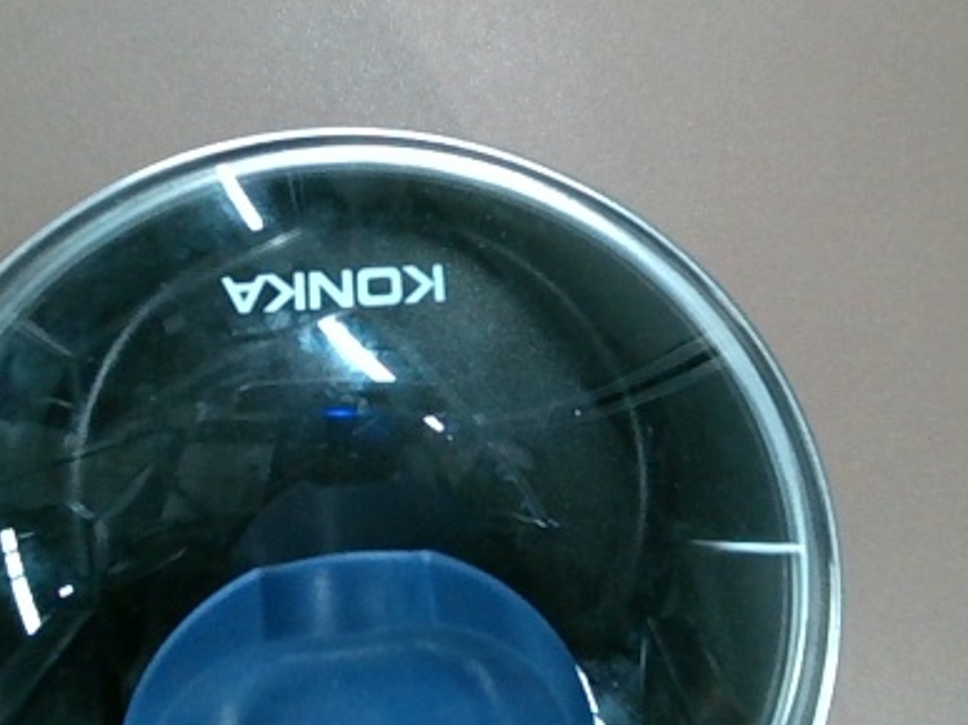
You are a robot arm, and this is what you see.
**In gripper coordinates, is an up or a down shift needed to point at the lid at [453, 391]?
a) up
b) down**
a

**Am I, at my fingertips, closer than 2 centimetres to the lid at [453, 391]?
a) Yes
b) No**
b

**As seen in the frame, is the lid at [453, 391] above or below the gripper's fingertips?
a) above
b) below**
a

